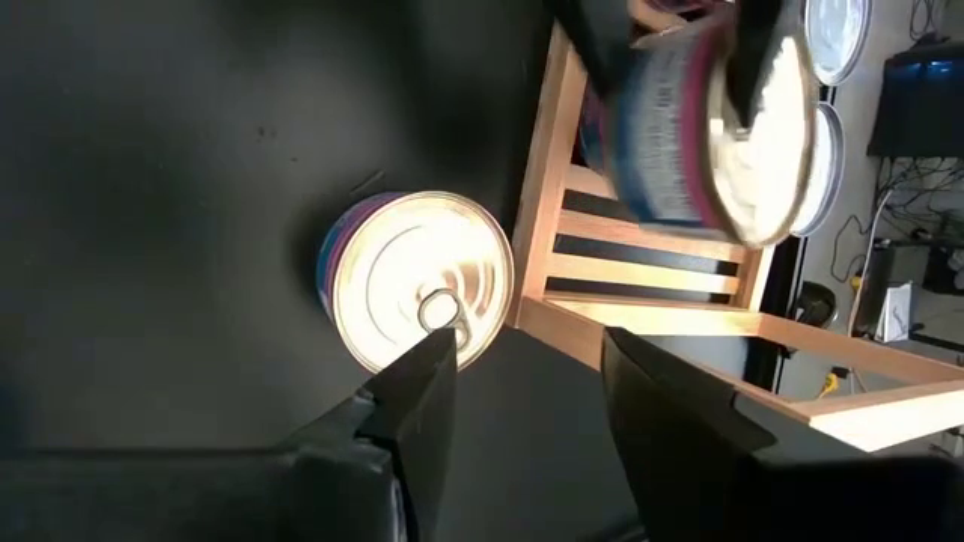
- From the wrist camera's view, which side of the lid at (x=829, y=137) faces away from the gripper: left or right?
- Right
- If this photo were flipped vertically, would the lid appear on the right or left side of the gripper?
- Right
